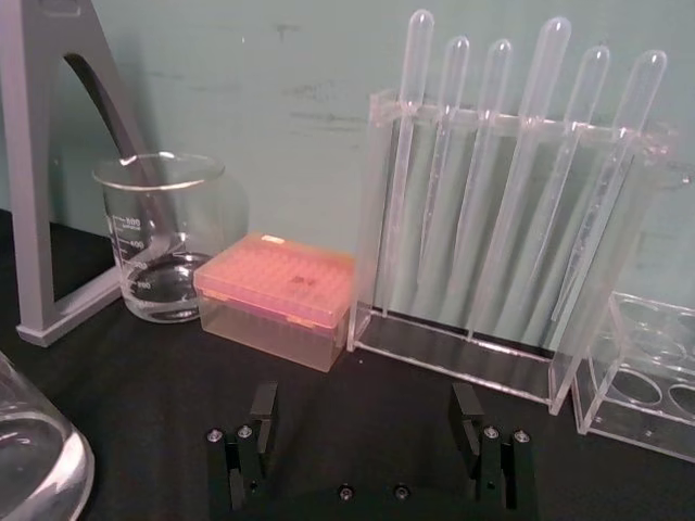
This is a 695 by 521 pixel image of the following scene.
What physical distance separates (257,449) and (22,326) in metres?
0.28

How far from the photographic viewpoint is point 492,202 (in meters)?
0.31

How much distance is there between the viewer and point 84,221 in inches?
18.77

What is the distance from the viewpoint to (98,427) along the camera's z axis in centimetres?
25.8

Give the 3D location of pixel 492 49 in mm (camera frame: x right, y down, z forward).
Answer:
(92, -133, 266)

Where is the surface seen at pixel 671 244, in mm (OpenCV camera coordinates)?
(219, -11, 283)

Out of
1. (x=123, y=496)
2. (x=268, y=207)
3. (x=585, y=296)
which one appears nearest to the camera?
(x=123, y=496)

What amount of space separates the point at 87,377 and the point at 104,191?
12.9 centimetres

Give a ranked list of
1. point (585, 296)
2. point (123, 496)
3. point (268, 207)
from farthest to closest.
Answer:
point (268, 207)
point (585, 296)
point (123, 496)

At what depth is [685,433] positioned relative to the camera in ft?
0.84

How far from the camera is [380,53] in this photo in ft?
0.97

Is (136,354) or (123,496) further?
(136,354)

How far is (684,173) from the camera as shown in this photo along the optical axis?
0.26 m

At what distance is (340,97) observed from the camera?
1.045 feet

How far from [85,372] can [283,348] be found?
0.14 metres

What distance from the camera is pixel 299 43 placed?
1.023 ft

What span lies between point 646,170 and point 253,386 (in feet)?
0.87

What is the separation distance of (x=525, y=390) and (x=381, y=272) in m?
0.14

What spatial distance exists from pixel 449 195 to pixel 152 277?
0.764 ft

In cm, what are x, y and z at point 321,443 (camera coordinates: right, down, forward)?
(-1.4, 11.1, 25.8)

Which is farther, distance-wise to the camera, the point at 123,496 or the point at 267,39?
the point at 267,39

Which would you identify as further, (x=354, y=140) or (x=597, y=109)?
(x=354, y=140)

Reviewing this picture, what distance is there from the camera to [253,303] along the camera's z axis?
0.31 meters
